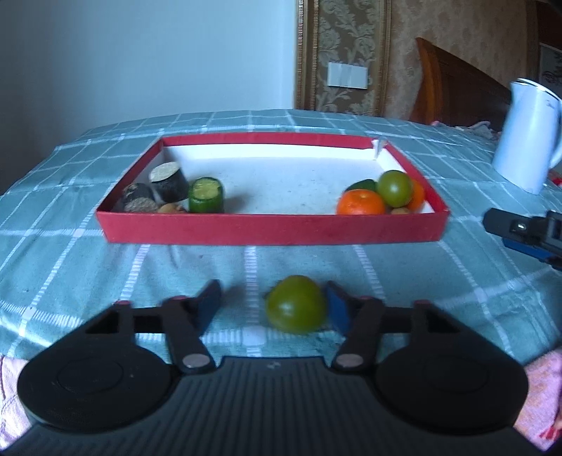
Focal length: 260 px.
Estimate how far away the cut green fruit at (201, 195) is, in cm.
21.5
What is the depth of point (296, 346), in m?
0.136
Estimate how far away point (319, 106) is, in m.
0.841
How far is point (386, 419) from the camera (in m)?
0.039
